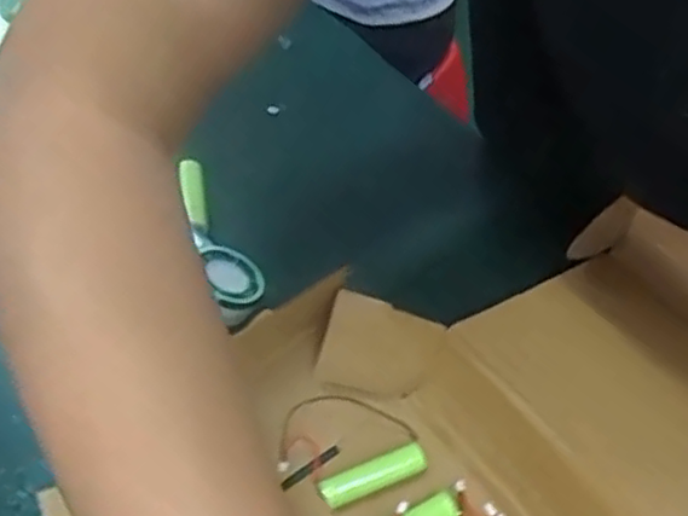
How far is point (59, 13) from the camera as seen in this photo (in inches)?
11.63

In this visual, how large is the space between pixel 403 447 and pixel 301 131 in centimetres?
22.6

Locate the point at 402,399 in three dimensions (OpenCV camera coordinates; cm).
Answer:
(2.9, 7.1, 39.0)

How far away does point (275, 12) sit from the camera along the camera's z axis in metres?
0.29

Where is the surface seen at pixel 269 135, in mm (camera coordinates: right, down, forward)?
(-44, -74, 507)

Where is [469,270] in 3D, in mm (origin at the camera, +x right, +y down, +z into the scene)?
(71, 7, 441)

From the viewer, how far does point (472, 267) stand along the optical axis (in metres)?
0.44

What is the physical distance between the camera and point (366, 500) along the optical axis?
14.16 inches

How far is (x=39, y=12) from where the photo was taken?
296 mm

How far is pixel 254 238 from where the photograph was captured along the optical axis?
19.62 inches

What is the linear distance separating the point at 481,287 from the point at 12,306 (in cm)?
25.7

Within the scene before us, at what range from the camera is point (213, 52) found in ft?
0.97

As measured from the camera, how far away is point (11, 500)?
0.38 meters

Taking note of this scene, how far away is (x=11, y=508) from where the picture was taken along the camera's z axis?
374 millimetres

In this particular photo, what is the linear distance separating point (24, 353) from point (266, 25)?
14.0cm

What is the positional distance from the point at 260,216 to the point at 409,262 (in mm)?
104
